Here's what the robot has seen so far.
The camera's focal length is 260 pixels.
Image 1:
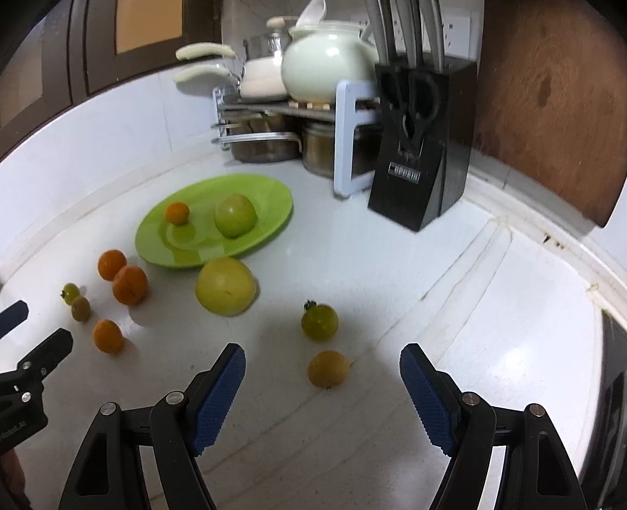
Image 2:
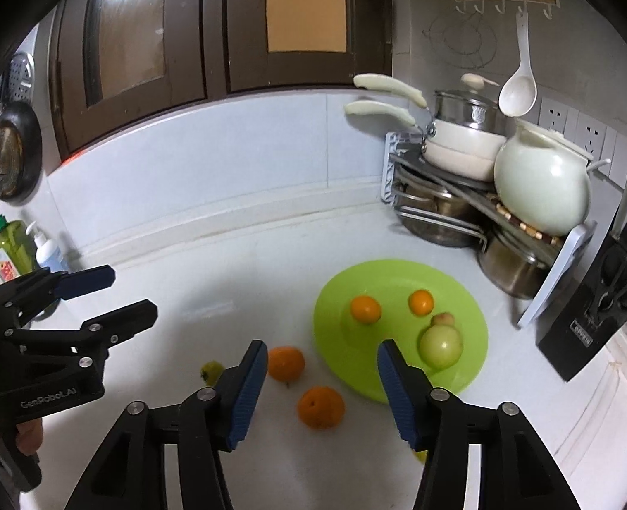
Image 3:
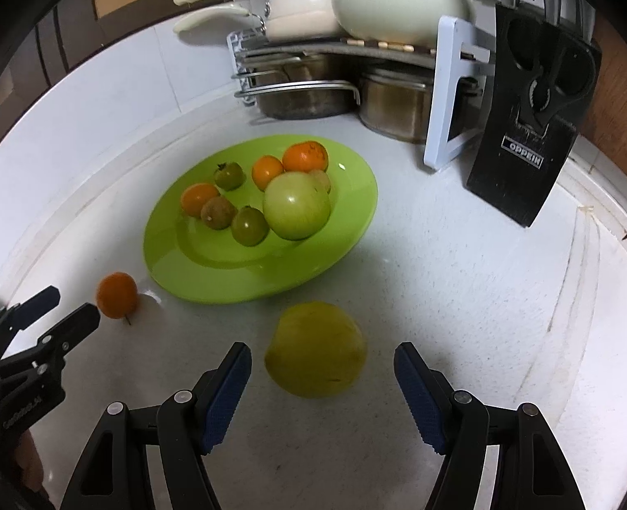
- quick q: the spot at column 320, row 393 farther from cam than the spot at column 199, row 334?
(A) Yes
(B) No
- B
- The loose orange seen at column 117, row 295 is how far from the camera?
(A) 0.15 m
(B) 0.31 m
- A
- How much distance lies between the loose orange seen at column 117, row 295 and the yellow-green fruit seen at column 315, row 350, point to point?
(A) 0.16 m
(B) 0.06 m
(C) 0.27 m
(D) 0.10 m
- A
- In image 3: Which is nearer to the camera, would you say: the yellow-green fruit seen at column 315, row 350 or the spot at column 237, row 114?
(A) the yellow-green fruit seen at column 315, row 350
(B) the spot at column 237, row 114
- A
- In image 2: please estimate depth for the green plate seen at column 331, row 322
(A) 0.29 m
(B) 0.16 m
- A
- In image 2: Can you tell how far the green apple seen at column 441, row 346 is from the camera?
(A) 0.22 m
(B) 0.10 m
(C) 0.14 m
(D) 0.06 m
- A
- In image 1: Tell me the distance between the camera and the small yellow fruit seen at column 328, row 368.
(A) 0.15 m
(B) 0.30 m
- A
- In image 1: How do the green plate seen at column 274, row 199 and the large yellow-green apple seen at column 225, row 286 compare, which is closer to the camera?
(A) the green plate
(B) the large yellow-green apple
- B
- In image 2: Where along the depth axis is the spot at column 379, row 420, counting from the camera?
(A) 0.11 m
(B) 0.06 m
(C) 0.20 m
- C
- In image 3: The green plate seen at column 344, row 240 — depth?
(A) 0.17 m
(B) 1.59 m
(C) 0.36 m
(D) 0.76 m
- A
